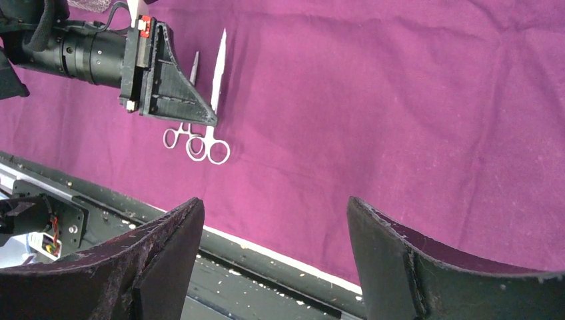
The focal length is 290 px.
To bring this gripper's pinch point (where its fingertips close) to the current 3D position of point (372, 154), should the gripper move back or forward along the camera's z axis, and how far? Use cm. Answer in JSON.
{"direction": "forward", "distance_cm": 16.7}

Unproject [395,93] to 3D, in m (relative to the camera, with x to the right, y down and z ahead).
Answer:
(0.120, -0.074, 0.307)

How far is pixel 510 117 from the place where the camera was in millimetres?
270

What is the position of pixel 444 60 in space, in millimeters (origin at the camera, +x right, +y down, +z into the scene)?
(163, -103, 289)

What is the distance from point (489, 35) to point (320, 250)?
0.282 metres

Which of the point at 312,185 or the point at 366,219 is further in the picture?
the point at 312,185

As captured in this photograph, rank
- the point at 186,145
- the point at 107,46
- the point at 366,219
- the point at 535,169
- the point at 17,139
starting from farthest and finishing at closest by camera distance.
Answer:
the point at 17,139 > the point at 186,145 > the point at 107,46 > the point at 535,169 > the point at 366,219

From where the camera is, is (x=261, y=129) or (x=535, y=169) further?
(x=261, y=129)

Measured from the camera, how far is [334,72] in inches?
12.97

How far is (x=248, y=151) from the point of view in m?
0.371

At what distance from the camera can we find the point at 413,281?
0.251 ft

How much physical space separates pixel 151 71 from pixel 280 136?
0.159 m

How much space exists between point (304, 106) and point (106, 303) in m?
0.303

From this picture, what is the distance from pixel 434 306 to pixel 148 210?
0.452 metres

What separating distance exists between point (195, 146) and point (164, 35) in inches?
5.87

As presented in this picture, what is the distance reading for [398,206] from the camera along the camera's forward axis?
1.009ft

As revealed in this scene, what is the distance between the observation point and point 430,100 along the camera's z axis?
0.295 meters

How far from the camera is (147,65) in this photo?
0.958ft

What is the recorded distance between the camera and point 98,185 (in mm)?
471

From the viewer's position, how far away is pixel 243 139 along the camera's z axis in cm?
37.3

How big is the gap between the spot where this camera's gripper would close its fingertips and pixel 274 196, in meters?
0.211

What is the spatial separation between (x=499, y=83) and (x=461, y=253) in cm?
26.9

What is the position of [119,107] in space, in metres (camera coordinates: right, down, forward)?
(-0.258, -0.086, 0.452)

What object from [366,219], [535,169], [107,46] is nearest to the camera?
[366,219]

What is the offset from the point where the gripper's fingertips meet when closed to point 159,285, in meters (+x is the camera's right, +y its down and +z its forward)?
(-0.036, 0.019, -0.056)

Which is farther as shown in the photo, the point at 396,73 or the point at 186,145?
the point at 186,145

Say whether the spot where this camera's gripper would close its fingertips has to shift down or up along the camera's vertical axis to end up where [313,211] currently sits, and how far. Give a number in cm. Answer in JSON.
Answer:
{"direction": "down", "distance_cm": 3.7}
